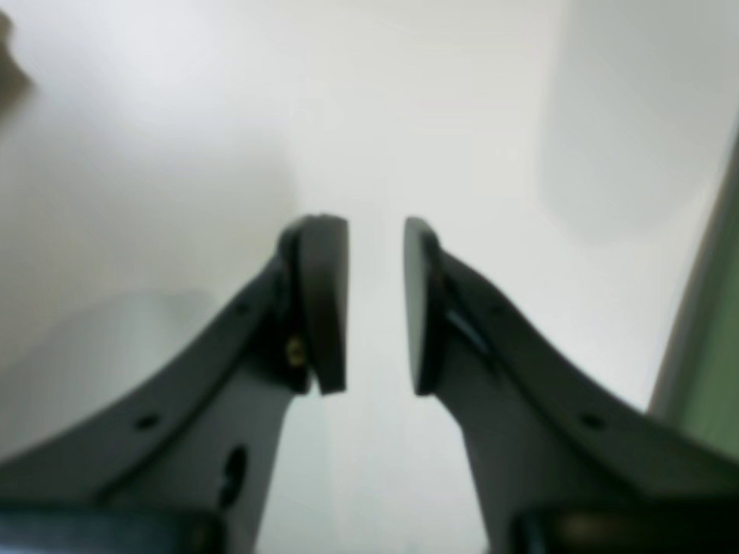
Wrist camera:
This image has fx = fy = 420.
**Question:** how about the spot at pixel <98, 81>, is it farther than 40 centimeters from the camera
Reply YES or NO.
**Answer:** NO

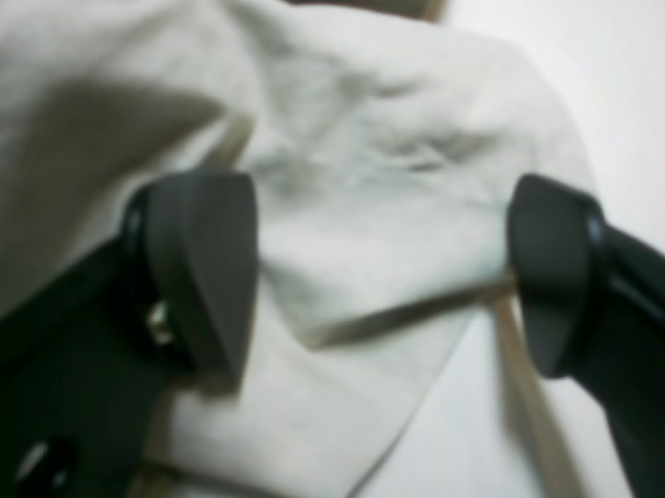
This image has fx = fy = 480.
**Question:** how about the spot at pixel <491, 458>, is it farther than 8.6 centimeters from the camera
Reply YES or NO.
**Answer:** YES

